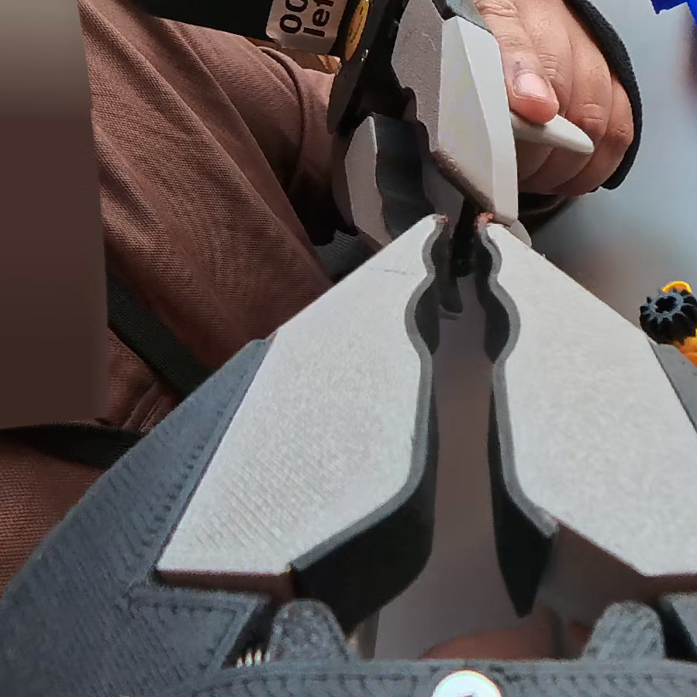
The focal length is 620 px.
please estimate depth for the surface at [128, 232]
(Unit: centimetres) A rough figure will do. Around 32 cm
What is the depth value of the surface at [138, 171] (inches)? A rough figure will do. Around 13 in
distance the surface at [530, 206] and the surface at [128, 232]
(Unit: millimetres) Around 198 mm
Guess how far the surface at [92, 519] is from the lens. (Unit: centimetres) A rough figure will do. Around 8 cm
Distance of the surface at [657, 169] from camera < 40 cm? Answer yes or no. Yes
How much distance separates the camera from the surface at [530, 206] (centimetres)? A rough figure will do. Around 30 cm
